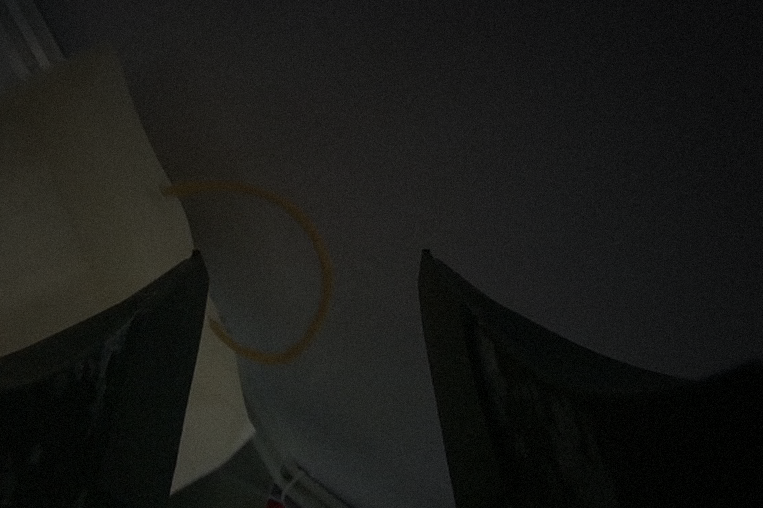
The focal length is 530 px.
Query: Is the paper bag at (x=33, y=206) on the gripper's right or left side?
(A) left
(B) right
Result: (A) left
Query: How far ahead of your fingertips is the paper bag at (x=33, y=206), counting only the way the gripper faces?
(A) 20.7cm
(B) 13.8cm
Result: (A) 20.7cm
